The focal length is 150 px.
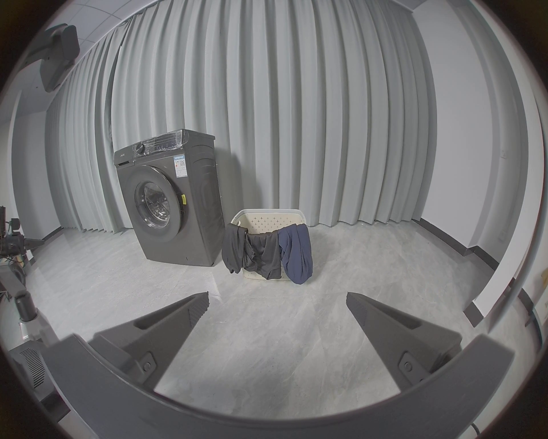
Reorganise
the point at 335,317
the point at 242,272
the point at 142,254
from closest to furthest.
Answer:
the point at 335,317, the point at 242,272, the point at 142,254

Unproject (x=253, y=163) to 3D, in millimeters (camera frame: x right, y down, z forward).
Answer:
(-182, -481, 1219)

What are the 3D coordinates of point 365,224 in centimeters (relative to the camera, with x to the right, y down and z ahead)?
(97.7, 5.2, 145.3)

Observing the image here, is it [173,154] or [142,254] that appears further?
[142,254]

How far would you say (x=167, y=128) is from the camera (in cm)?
104.6

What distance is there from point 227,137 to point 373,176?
137.0cm

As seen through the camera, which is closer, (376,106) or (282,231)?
(282,231)

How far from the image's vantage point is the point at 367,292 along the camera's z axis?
0.69 m

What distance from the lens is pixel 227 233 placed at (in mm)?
691

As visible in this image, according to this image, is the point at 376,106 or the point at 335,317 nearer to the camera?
the point at 335,317

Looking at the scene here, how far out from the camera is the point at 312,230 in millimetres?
1365

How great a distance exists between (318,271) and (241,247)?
0.51 meters

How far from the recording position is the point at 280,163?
1220 millimetres

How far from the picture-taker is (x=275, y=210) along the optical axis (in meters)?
0.91

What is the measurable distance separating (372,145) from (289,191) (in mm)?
896

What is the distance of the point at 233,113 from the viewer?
1.01 meters

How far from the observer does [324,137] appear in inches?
44.22

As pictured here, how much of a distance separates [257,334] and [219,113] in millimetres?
1466

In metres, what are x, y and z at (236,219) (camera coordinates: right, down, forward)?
(-0.212, -0.002, 0.815)

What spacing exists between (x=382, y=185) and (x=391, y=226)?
478 mm

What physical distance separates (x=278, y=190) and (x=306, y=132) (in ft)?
1.80

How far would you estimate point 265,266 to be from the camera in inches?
28.79

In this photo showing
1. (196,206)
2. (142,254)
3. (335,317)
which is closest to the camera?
(335,317)
